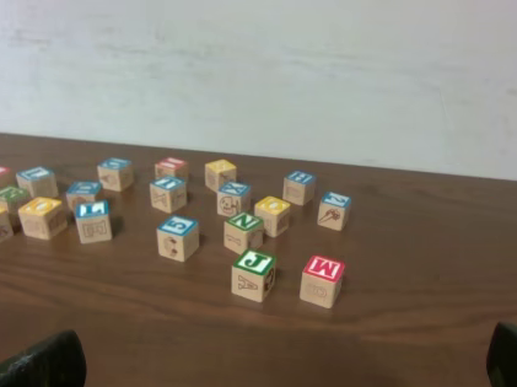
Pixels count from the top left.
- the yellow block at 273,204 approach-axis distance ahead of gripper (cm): 33.0
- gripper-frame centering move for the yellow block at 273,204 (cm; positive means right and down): (-0.8, 9.5)
